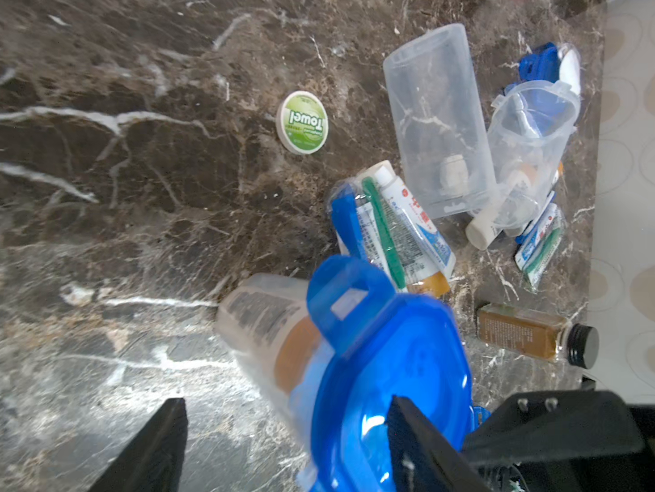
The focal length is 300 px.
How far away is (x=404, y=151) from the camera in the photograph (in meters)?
0.302

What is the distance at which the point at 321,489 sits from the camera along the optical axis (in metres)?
0.104

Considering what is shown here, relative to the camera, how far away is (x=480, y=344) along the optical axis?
439 mm

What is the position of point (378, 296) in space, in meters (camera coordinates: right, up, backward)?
(0.019, -0.018, -0.121)

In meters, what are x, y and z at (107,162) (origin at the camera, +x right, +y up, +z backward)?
(-0.138, 0.049, -0.171)

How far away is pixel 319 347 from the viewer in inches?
4.73

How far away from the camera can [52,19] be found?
0.151 meters

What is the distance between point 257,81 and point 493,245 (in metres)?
0.371

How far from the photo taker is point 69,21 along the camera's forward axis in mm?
156

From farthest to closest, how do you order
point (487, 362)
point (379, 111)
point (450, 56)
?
point (487, 362)
point (379, 111)
point (450, 56)

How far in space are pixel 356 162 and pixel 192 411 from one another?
0.242m

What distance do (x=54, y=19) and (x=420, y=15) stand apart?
1.083 feet

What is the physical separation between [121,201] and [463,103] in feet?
0.901

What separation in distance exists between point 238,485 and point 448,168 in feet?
1.011

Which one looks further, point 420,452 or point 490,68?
point 490,68

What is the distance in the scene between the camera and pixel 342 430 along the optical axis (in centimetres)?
10.3

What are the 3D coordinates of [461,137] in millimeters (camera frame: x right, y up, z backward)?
(112, 87, -277)

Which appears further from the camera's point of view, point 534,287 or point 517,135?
point 534,287

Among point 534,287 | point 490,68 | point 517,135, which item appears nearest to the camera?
point 517,135

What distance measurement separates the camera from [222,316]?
0.208 metres

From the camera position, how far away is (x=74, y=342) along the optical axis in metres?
0.165

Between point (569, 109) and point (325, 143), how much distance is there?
0.285m
